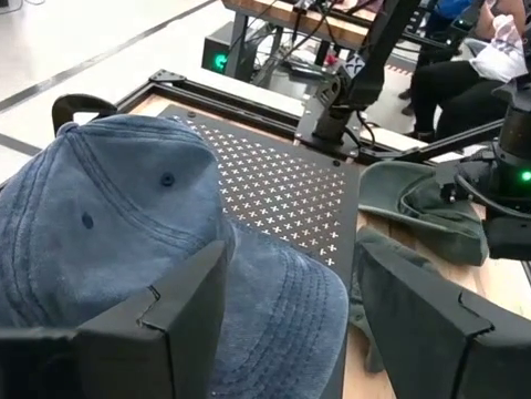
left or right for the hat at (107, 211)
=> To center on the hat at (107, 211), the arm must translate left.
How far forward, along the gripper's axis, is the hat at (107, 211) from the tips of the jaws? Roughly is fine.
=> For the fingertips to be even with the hat at (107, 211), the arm must advance 9 cm.
